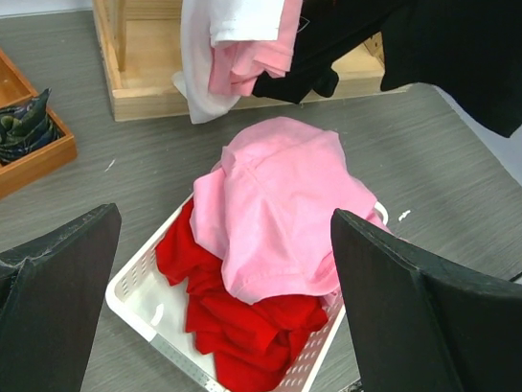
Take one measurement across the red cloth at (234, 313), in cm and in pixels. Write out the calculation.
Real span ≈ 18.7 cm
Endpoints: (156, 253), (294, 360)
Apparent span = √((294 - 156)² + (360 - 253)²) = 175 px
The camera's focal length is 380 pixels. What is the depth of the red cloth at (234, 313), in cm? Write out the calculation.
Depth = focal length × real span / apparent span = 380 × 18.7 / 175 = 40.6 cm
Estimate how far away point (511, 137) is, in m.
0.730
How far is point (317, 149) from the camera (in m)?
0.413
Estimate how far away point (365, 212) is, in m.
0.399
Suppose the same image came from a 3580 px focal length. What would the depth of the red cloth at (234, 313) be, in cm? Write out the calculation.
Depth = focal length × real span / apparent span = 3580 × 18.7 / 175 = 382.5 cm
